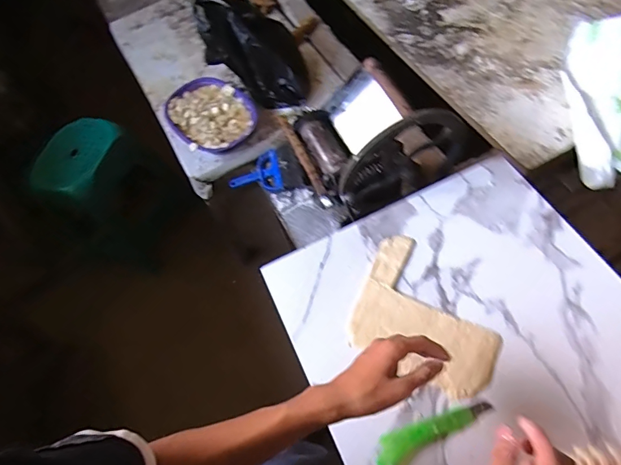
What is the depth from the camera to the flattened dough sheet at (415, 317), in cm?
66.7
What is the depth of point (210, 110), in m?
1.227
